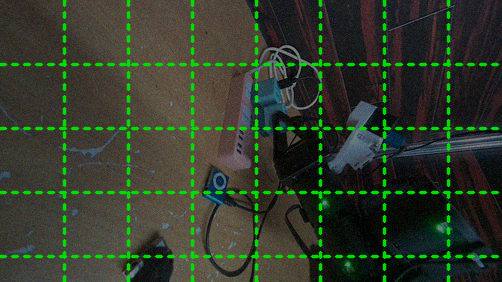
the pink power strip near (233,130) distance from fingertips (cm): 22
